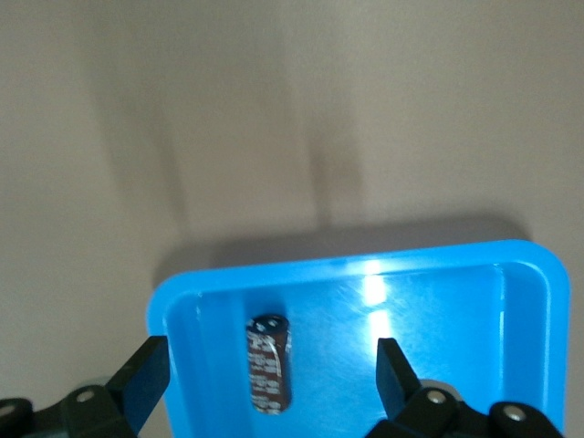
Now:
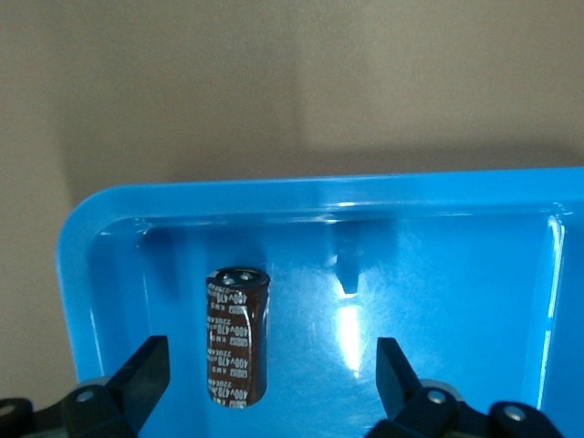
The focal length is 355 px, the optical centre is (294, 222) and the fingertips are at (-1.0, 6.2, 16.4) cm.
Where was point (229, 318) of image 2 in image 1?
[263, 354]
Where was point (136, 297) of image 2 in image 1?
[198, 342]
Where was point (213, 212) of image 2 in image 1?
[247, 285]
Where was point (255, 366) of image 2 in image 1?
[284, 384]
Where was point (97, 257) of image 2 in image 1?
[171, 317]
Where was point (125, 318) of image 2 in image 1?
[192, 357]
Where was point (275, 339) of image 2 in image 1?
[296, 363]
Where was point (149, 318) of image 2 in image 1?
[207, 355]
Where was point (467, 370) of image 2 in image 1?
[448, 374]
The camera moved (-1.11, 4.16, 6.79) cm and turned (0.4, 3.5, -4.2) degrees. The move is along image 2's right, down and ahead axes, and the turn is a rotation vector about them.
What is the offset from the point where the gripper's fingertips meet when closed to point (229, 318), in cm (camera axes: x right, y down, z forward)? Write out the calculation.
In image 1: (263, 354)
Lens distortion: small
With the camera's turn undone = (263, 354) rotated by (-0.4, -3.5, 4.2) degrees = (231, 354)
Parallax in y = 354 - 318 = 36 px
Pixels from centre = 354 - 222 = 132 px
Depth = (focal length · move down - pixels from centre · move ahead) / parallax = (355 · 4.16 - 132 · 6.79) / 36 = (1476.8 - 896.28) / 36 = 580.52 / 36 = 16.1 cm
Right of the camera = (x - centre x) · depth / focal length = (229 - 294) · 16.1 / 355 = -2.9 cm
Down from the camera = (y - centre y) · depth / focal length = (318 - 222) · 16.1 / 355 = 4.4 cm
From the fingertips = (right, down, depth) - fingertips = (-2.9, 4.4, 16.1) - (-1.0, 6.2, 16.4) = (-1.9, -1.8, -0.3) cm
Between the fingers? no
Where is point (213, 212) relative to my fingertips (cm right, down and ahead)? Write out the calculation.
In image 1: (247, 285)
Lens distortion: small
With the camera's turn undone = (247, 285) rotated by (-0.4, -3.5, 4.2) degrees = (220, 284)
Parallax in y = 284 - 212 = 72 px
Pixels from centre = 284 - 222 = 62 px
Depth = (focal length · move down - pixels from centre · move ahead) / parallax = (355 · 4.16 - 62 · 6.79) / 72 = (1476.8 - 420.98) / 72 = 1055.82 / 72 = 14.7 cm
Right of the camera = (x - centre x) · depth / focal length = (213 - 294) · 14.7 / 355 = -3.4 cm
Down from the camera = (y - centre y) · depth / focal length = (212 - 222) · 14.7 / 355 = -0.4 cm
From the fingertips = (right, down, depth) - fingertips = (-3.4, -0.4, 14.7) - (-1.0, 6.2, 16.4) = (-2.4, -6.6, -1.7) cm
Between the fingers? no
